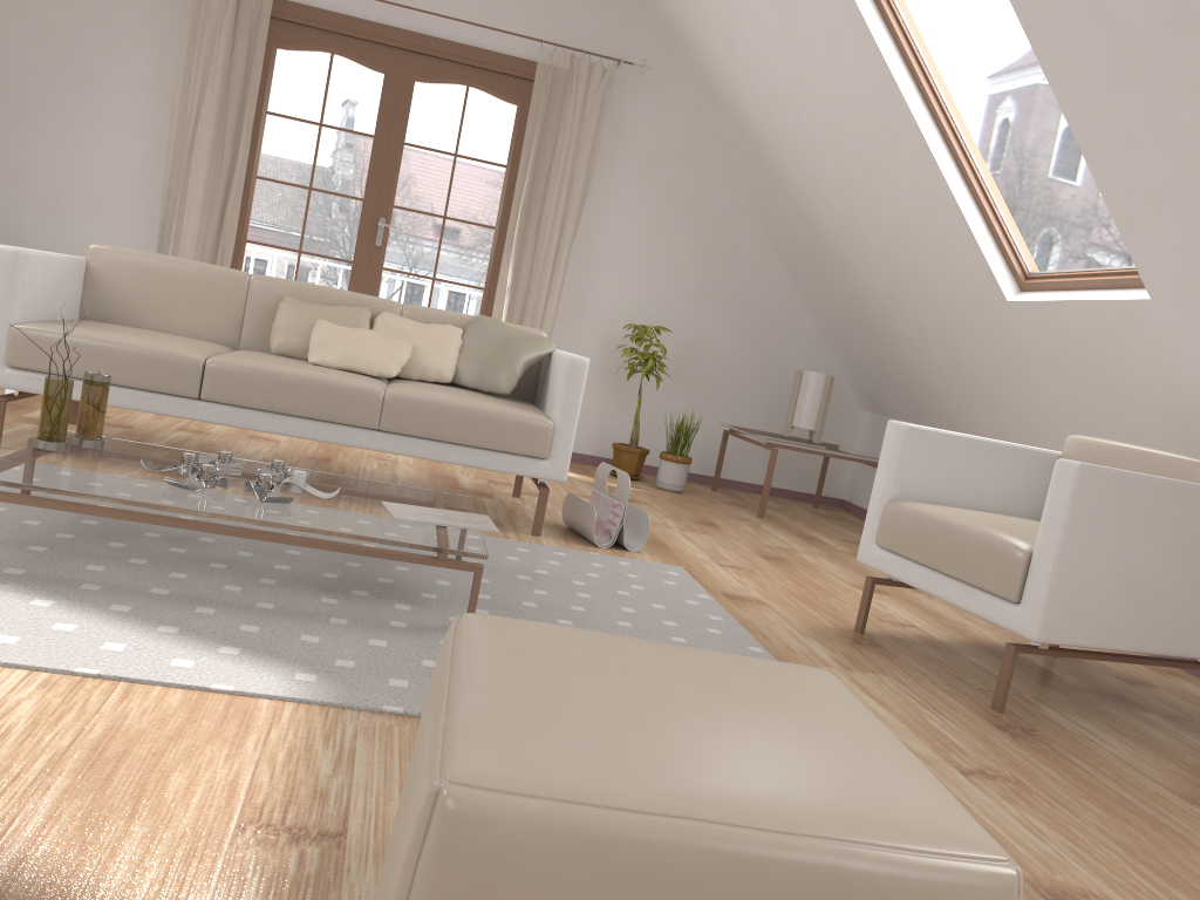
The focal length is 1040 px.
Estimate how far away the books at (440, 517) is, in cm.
260.0
